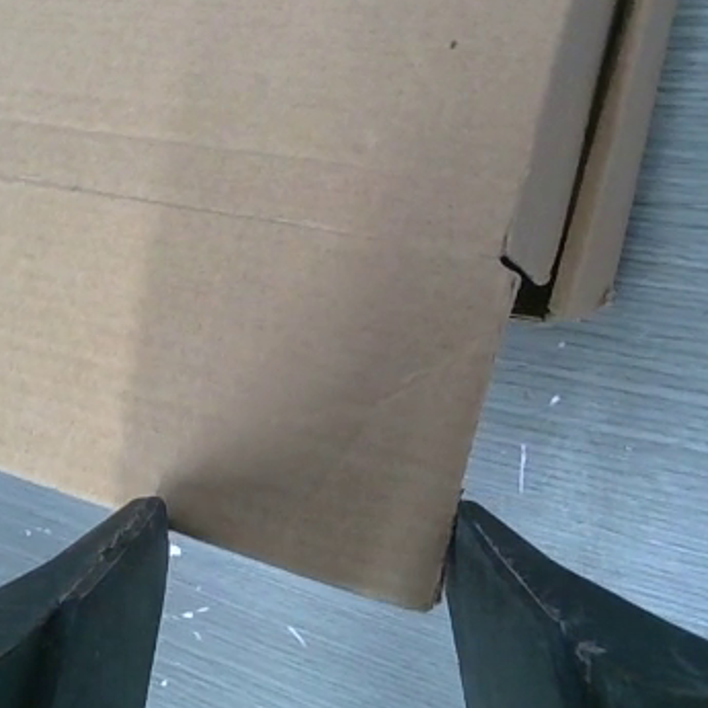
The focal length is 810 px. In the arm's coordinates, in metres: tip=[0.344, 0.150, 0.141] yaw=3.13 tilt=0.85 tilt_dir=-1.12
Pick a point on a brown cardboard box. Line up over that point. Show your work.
Brown cardboard box: at (126, 204)
Going straight down, the gripper lands at: (297, 510)
Gap right in the image ≈ -0.038 m
Gap up in the image ≈ 0.058 m
Image right, in the arm's axes = (cos(yaw), sin(yaw)) = (cos(3.13), sin(3.13)) = (-1.000, 0.012)
Image up, in the arm's axes = (-sin(yaw), cos(yaw)) = (-0.012, -1.000)
Move = gap right × image right + gap up × image up = -0.038 × (-1.000, 0.012) + 0.058 × (-0.012, -1.000) = (0.037, -0.058) m
New position = tip + move = (0.344, 0.150) + (0.037, -0.058) = (0.381, 0.092) m
Distance to move = √(0.037² + (-0.058)²) = 0.069 m
Lined up already (within 0.02 m)? 0.069 ≥ 0.02, so no
